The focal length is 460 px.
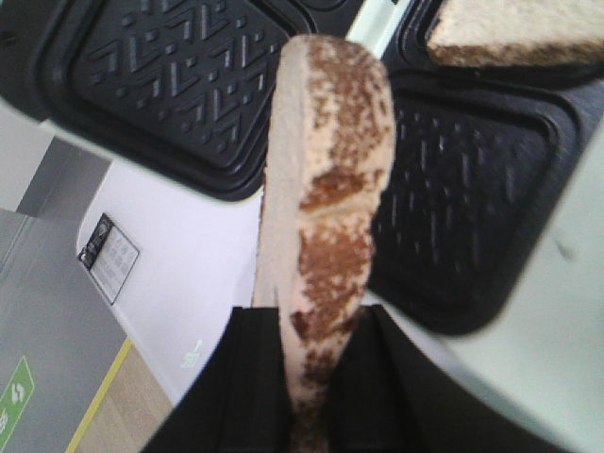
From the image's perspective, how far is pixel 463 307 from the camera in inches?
8.58

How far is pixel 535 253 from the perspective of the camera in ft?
0.669

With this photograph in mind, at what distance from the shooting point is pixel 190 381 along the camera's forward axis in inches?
15.69

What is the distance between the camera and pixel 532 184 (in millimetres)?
216

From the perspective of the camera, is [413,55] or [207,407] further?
[413,55]

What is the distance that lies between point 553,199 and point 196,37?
19.4cm

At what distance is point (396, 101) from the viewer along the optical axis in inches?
11.19

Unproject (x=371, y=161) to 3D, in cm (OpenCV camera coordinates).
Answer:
(1.4, -1.1, 9.1)

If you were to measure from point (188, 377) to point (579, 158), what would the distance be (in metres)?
0.338

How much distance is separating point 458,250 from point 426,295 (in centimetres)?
2.8

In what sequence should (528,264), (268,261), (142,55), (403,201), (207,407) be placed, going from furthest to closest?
(403,201)
(142,55)
(528,264)
(268,261)
(207,407)

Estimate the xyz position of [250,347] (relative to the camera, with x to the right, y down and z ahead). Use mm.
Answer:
(-11, 30, 105)

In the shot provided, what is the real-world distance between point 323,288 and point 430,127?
19.4 cm

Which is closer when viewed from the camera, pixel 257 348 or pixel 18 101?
pixel 257 348

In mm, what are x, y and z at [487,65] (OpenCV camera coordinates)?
(100, -80, 249)

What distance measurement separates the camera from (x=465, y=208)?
0.775 ft

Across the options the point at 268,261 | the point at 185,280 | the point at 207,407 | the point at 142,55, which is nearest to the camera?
the point at 207,407

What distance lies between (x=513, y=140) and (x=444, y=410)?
7.16 inches

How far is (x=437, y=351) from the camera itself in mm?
218

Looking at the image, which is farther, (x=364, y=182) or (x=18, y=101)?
(x=18, y=101)

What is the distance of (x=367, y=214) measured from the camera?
0.095 m

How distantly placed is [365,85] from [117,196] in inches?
21.70

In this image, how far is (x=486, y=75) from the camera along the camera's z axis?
0.249 meters
